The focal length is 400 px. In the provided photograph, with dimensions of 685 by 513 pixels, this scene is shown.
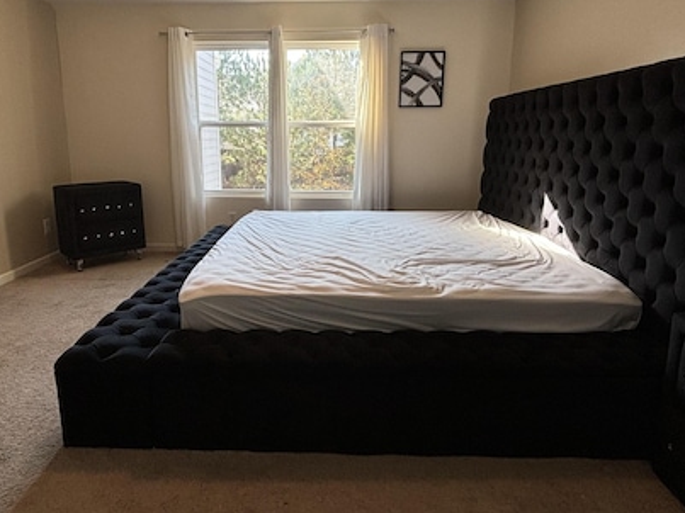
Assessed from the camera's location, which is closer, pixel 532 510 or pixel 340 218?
pixel 532 510

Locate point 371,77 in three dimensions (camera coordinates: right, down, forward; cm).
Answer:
(25, -167, 354)

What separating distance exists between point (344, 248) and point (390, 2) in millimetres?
2601

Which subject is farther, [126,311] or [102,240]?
[102,240]

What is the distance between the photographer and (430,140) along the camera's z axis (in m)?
3.83

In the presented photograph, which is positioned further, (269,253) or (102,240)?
(102,240)

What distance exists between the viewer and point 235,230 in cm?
262

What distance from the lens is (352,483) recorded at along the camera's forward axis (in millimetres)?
1492

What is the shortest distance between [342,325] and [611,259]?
4.33 ft

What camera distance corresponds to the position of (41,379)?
197cm

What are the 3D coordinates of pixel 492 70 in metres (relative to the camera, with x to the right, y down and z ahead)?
(1.36, -1.76, 3.66)

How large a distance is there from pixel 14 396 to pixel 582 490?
2365 mm

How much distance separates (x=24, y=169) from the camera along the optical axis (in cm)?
326

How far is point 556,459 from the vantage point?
1.65 metres

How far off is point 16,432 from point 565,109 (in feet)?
10.3

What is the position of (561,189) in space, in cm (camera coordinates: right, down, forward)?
(127, -42, 242)

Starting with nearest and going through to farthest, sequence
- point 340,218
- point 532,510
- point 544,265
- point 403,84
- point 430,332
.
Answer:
point 532,510 < point 430,332 < point 544,265 < point 340,218 < point 403,84

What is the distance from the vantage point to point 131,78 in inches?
142

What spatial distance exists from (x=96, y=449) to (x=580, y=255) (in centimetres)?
241

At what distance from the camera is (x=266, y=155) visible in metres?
3.92

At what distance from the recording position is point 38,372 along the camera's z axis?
202cm

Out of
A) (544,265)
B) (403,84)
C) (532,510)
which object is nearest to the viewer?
(532,510)

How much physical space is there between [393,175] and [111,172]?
2865mm
